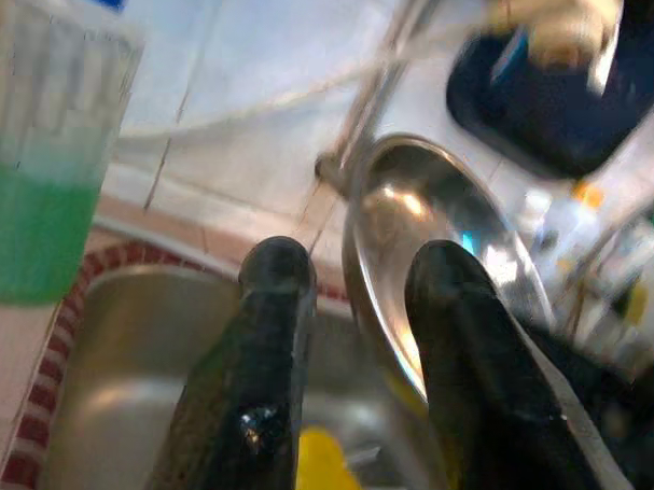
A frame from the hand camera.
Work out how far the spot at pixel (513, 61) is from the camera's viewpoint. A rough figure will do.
0.44 metres
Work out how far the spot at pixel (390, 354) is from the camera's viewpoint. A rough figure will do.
0.15 metres
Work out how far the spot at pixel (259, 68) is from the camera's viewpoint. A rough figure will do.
0.41 metres
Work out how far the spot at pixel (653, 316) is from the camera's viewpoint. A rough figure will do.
0.77 metres
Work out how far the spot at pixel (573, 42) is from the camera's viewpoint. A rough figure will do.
0.27 metres
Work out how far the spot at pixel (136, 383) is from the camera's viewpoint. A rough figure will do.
0.40 metres
